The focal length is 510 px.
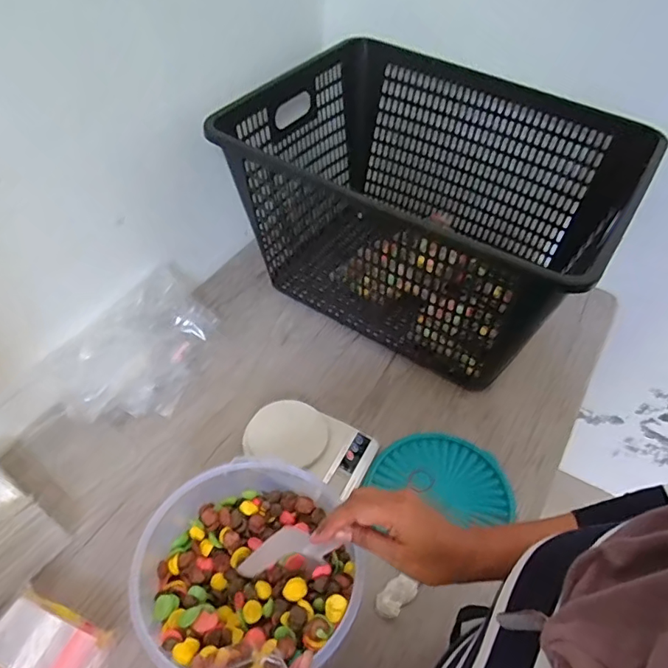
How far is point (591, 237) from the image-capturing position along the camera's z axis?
32.86 inches

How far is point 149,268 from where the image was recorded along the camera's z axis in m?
1.28

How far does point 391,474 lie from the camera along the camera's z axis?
72.7 cm

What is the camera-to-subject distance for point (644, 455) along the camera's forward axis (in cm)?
123.9

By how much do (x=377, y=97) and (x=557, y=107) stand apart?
31.0 centimetres

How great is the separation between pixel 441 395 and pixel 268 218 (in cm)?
38.9

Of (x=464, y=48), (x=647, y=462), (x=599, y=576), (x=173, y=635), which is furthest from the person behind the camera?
(x=647, y=462)

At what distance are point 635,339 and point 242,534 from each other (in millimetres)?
967

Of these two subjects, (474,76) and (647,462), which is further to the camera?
(647,462)

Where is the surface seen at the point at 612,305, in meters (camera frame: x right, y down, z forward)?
(0.518, -0.050, 0.943)

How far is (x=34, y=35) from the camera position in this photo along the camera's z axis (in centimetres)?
103.6

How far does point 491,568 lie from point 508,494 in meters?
0.31

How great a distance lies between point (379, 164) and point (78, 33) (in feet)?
2.06

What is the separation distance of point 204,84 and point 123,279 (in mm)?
484

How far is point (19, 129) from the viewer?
111.0 cm

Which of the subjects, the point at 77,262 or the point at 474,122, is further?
the point at 77,262

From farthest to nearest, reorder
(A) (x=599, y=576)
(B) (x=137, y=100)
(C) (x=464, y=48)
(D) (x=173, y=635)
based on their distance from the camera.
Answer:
1. (B) (x=137, y=100)
2. (C) (x=464, y=48)
3. (D) (x=173, y=635)
4. (A) (x=599, y=576)

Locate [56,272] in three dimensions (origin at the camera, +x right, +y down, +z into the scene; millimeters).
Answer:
(-643, -138, 1200)

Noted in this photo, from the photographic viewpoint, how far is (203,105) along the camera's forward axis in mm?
1157

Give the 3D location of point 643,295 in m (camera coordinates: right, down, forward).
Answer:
(0.634, -0.076, 1.038)

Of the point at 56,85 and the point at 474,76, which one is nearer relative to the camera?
the point at 474,76

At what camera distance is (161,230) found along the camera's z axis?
1275mm

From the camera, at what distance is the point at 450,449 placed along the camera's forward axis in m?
0.74
